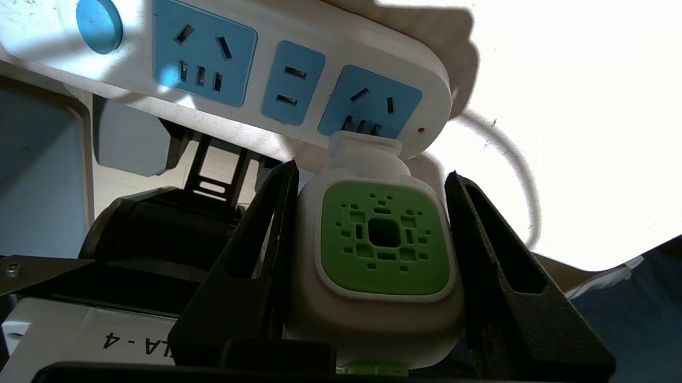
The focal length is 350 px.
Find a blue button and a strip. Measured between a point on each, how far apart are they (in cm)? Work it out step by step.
Blue button: at (99, 18), depth ~ 12.7 cm
Strip: at (266, 48), depth ~ 13.5 cm
Offset across the image ~ 6.1 cm
Depth offset = 13.5 - 12.7 = 0.8 cm
Distance = sqrt(offset across the image**2 + depth offset**2) = sqrt(6.1**2 + 0.8**2) = 6.2 cm
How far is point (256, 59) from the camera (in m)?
0.138
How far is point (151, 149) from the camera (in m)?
0.803
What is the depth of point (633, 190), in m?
0.221
